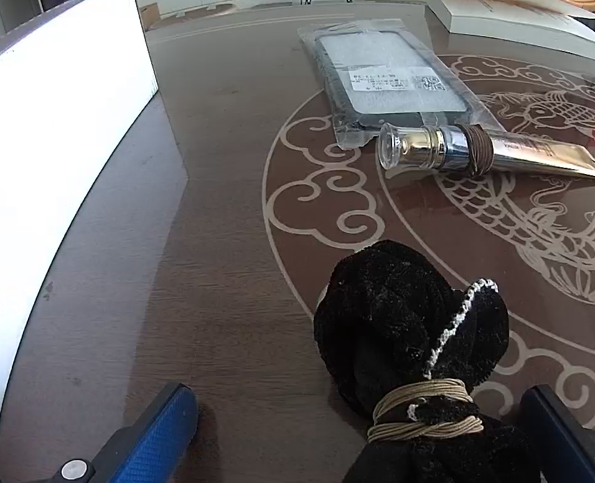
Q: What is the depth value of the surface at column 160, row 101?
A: 10.7 inches
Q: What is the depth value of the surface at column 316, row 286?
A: 5.6 inches
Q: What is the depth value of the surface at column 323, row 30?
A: 12.2 inches
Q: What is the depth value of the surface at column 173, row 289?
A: 5.9 inches
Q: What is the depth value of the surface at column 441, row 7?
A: 13.6 inches
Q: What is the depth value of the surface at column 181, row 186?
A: 7.6 inches
